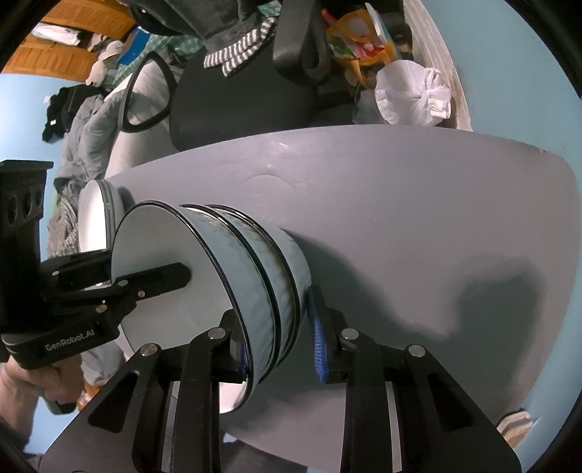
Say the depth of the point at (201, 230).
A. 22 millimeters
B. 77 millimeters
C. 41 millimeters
B. 77 millimeters

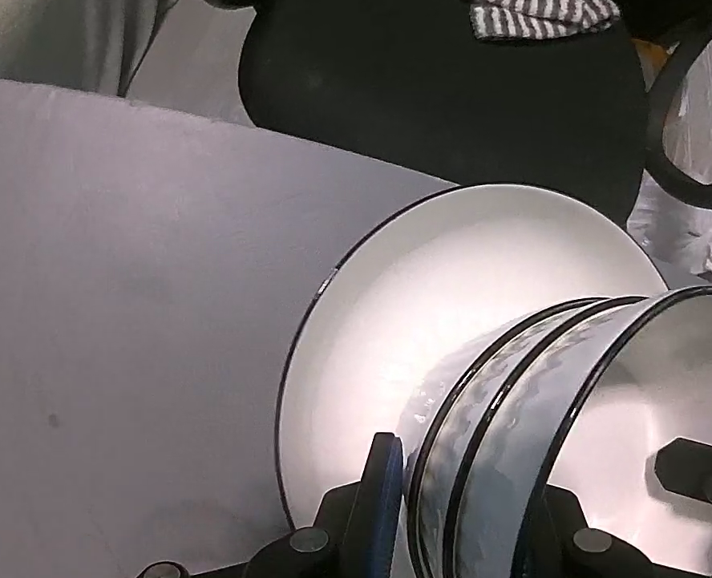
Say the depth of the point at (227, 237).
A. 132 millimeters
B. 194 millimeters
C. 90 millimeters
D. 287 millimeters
B. 194 millimeters

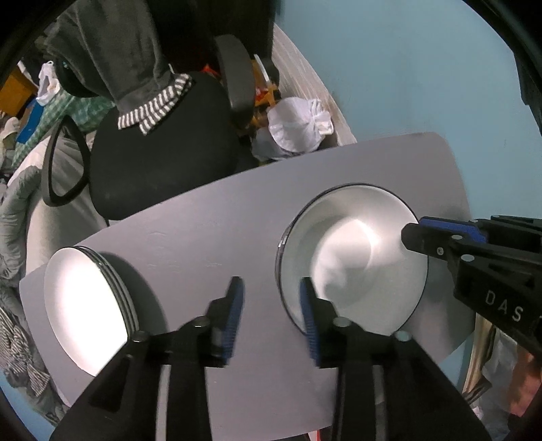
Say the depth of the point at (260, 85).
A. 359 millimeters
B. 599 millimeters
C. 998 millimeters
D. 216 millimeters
B. 599 millimeters

